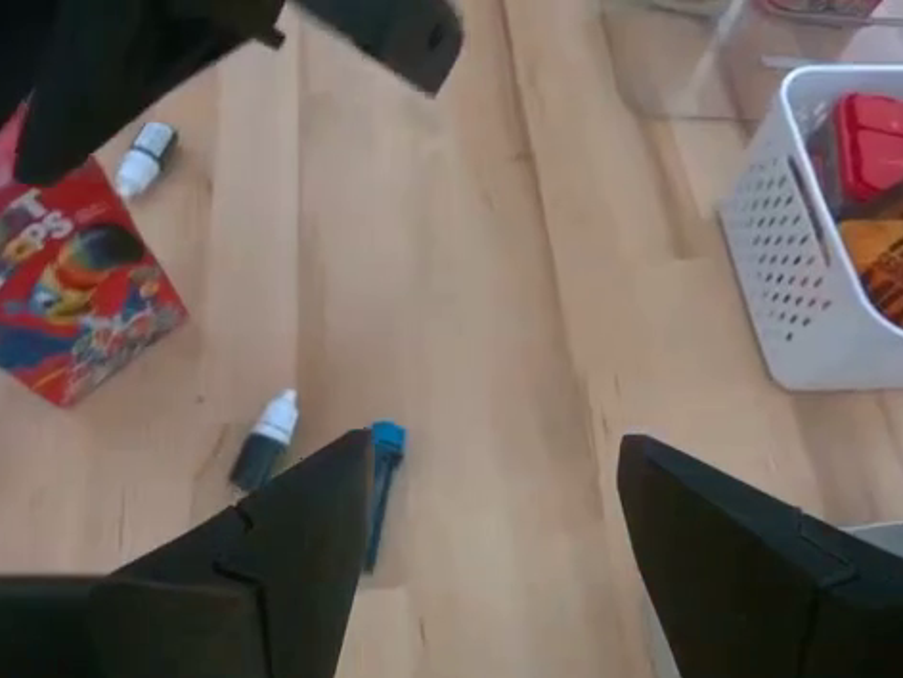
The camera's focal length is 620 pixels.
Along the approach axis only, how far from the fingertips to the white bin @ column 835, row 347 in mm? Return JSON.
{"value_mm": 158}
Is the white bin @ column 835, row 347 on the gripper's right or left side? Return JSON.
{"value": "right"}
